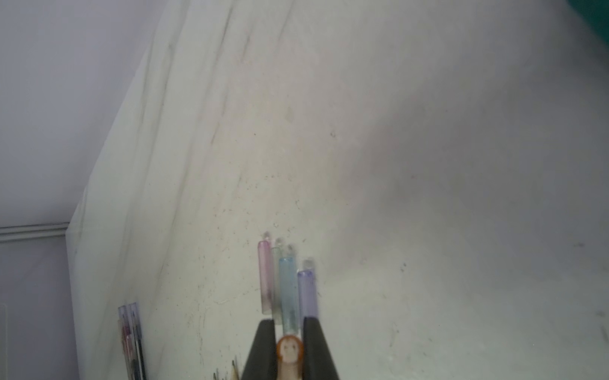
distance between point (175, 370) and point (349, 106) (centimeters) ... 32.1
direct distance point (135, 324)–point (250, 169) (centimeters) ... 31.0
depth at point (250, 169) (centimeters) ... 20.0
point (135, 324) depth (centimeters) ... 34.2
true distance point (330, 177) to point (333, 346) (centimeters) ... 9.7
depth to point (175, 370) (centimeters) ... 27.8
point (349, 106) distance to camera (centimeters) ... 14.9
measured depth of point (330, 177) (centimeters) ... 15.7
